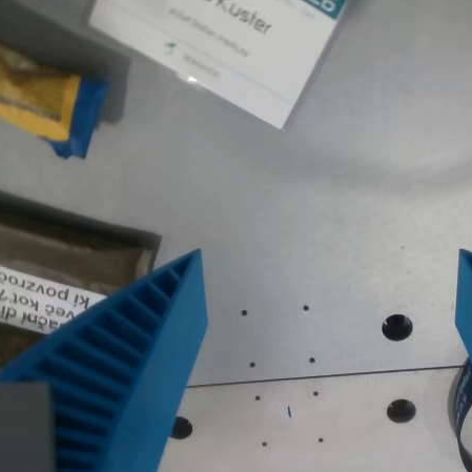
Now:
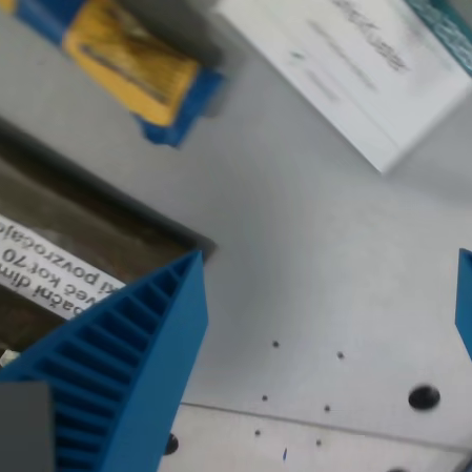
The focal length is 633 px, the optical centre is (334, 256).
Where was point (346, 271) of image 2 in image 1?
[284, 229]
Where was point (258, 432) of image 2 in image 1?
[257, 397]
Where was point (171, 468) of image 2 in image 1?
[193, 448]
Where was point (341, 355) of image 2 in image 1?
[306, 308]
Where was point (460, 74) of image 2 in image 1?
[322, 17]
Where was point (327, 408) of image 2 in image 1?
[312, 360]
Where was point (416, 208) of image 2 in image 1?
[327, 153]
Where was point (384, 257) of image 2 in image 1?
[313, 206]
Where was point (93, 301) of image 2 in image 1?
[71, 314]
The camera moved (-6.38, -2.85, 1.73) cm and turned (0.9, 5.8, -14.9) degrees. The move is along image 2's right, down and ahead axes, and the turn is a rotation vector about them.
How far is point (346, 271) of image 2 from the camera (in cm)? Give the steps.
In image 1: (284, 229)
Lens distortion: small
Without the rotation = (284, 229) rotated by (-0.9, -5.8, 14.9) degrees = (227, 218)
Parallax in x = 227 - 346 = -119 px
Pixels from centre = 227 - 334 = -107 px
Depth = (focal length * move right - pixels from centre * move ahead) / parallax = (633 * (-6.38) - (-107) * 1.73) / (-119) = (-4038.54 - (-185.11)) / (-119) = -3853.43 / (-119) = 32.4 cm
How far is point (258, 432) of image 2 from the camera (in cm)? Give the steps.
In image 1: (257, 397)
Lens distortion: small
Without the rotation = (257, 397) rotated by (-0.9, -5.8, 14.9) degrees = (155, 377)
Parallax in x = 155 - 258 = -103 px
Pixels from centre = 155 - 334 = -179 px
Depth = (focal length * move right - pixels from centre * move ahead) / parallax = (633 * (-6.38) - (-179) * 1.73) / (-103) = (-4038.54 - (-309.67)) / (-103) = -3728.87 / (-103) = 36.2 cm
